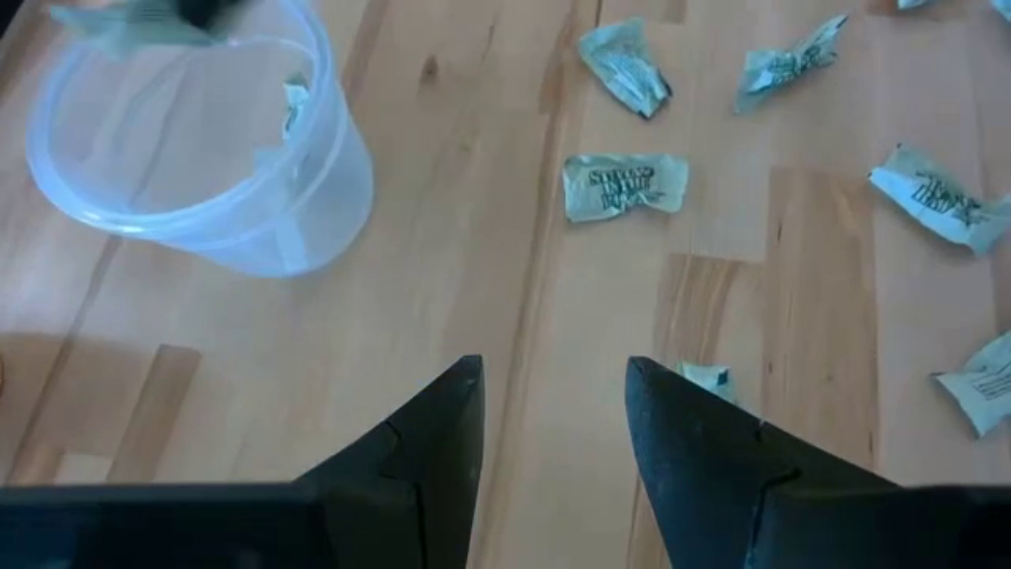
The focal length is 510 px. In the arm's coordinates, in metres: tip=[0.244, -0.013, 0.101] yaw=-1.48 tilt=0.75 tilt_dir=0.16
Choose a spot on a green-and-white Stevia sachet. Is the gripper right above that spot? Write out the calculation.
Green-and-white Stevia sachet: at (616, 182)
Going straight down, the gripper lands at: (553, 436)
Error right in the picture: about 0.032 m
Error up in the picture: about 0.109 m
Picture right, in the arm's axes = (cos(yaw), sin(yaw)) = (cos(-1.48), sin(-1.48)) = (0.091, -0.996)
Picture up, in the arm's axes = (-sin(yaw), cos(yaw)) = (0.996, 0.091)
Move = error right * picture right + error up * picture up = 0.032 * (0.091, -0.996) + 0.109 * (0.996, 0.091) = (0.111, -0.022) m
Target = tip + move = (0.244, -0.013) + (0.111, -0.022) = (0.355, -0.035) m
Distance to move = sqrt(0.111^2 + (-0.022)^2) = 0.113 m
Lined up (within 0.02 m)? 0.113 >= 0.02, so no
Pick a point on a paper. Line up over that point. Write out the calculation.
Paper: at (970, 222)
Going straight down, the gripper lands at: (553, 436)
Error right in the picture: about 0.170 m
Error up in the picture: about 0.079 m
Picture right, in the arm's axes = (cos(yaw), sin(yaw)) = (cos(-1.48), sin(-1.48)) = (0.091, -0.996)
Picture up, in the arm's axes = (-sin(yaw), cos(yaw)) = (0.996, 0.091)
Move = error right * picture right + error up * picture up = 0.170 * (0.091, -0.996) + 0.079 * (0.996, 0.091) = (0.094, -0.162) m
Target = tip + move = (0.244, -0.013) + (0.094, -0.162) = (0.338, -0.175) m
Distance to move = sqrt(0.094^2 + (-0.162)^2) = 0.187 m
Lined up before moving (within 0.02 m)? 0.187 >= 0.02, so no
